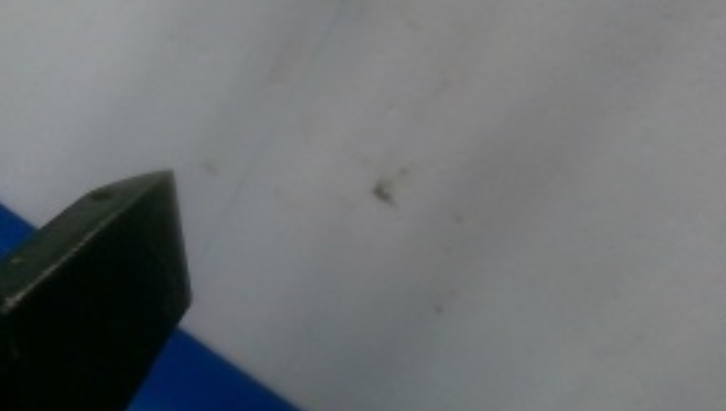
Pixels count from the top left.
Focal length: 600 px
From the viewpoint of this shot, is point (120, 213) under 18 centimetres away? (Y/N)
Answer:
Y
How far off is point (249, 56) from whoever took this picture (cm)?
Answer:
Somewhere near 18.5 centimetres.
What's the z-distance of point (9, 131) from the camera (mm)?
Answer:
Looks like 211 millimetres.
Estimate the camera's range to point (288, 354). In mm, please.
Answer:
Approximately 213 millimetres.
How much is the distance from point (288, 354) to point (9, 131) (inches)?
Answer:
Straight line: 4.8 inches.
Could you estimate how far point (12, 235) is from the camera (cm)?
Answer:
20.8 centimetres from the camera.
